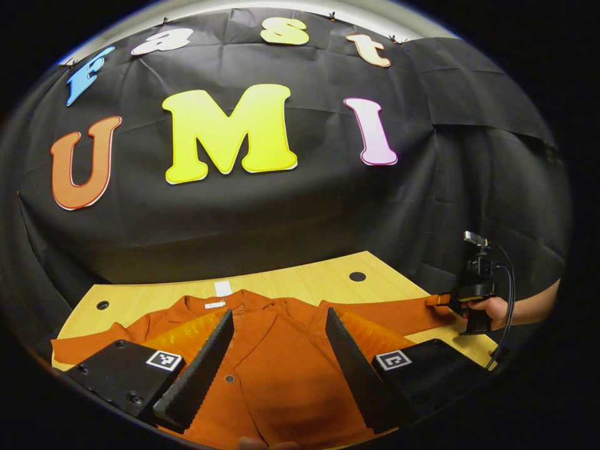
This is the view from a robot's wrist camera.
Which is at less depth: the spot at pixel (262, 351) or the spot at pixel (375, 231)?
The spot at pixel (262, 351)
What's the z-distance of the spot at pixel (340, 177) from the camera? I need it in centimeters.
Around 61.6 cm
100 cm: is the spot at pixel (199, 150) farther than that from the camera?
No
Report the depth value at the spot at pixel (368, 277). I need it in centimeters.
Around 61.2 cm
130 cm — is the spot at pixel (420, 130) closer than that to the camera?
Yes
